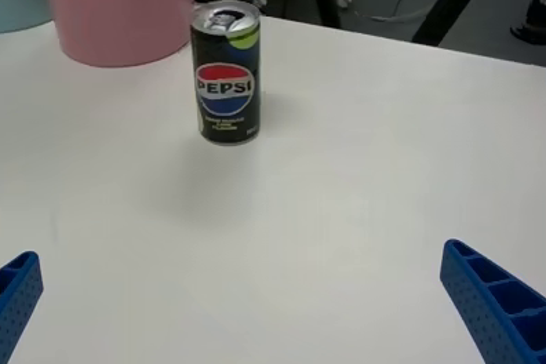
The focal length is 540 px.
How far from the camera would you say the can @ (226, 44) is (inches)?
15.1 inches

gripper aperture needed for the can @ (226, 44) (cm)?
4.7 centimeters

